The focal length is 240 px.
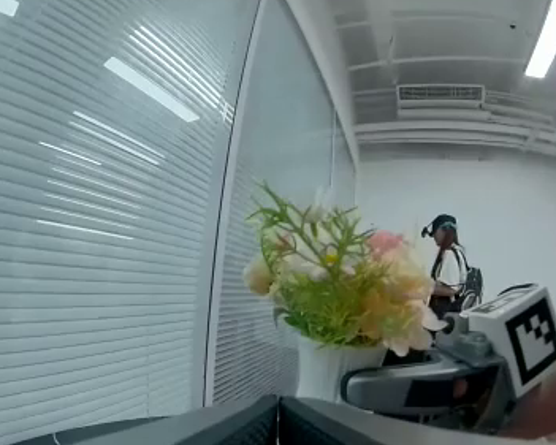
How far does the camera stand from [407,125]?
2343 millimetres

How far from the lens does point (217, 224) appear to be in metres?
0.646

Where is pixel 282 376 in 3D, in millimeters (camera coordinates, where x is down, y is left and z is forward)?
(728, -24, 982)

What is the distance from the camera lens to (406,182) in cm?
262.9

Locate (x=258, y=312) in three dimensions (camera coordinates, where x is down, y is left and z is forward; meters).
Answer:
(0.326, 0.070, 0.821)

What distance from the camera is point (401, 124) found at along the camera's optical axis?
2.376 meters

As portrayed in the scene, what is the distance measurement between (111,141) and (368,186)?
9.067ft

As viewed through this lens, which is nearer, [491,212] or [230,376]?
[230,376]

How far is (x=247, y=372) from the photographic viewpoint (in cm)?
73.3

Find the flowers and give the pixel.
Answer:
(339, 279)

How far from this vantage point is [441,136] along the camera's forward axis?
2282 millimetres

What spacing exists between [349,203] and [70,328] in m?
2.365

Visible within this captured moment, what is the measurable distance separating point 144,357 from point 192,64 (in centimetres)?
72.8

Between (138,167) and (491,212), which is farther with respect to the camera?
(491,212)

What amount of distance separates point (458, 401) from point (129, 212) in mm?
547

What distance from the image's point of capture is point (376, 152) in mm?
2879

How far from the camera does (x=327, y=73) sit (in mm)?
1647

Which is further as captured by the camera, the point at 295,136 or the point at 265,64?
the point at 295,136
